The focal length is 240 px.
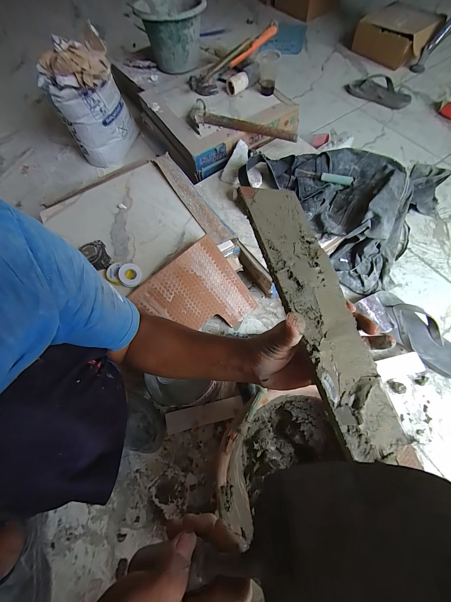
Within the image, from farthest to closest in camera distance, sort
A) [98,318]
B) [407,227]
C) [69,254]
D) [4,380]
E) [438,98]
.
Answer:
1. [438,98]
2. [407,227]
3. [98,318]
4. [69,254]
5. [4,380]

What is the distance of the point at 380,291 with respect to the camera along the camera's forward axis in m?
0.67

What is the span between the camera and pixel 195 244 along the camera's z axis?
559 millimetres

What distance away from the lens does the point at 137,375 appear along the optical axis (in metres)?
0.65

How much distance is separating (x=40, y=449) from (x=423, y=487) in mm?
257

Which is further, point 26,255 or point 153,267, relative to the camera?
point 153,267

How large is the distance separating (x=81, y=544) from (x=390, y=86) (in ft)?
6.04

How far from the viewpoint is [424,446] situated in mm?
536

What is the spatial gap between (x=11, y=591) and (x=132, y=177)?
0.96 meters

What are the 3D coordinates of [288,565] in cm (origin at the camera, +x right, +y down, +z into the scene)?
(3.9, 16.2, 14.6)

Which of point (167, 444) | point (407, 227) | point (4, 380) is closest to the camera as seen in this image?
point (4, 380)

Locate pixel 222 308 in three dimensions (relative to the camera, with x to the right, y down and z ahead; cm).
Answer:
(-0.9, 2.0, 63.4)

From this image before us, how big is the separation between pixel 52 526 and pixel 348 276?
3.062ft

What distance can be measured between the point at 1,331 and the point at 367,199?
2.423ft

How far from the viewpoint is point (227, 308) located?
639 millimetres

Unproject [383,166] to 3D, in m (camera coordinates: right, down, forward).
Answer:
(0.420, -0.357, 0.635)

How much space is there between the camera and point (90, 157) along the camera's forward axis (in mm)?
966

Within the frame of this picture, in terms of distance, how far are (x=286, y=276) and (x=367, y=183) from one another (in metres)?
0.57

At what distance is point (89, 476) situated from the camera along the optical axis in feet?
0.66

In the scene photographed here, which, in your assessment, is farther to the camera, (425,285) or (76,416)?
(425,285)

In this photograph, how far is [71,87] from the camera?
0.77m

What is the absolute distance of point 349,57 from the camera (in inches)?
46.03
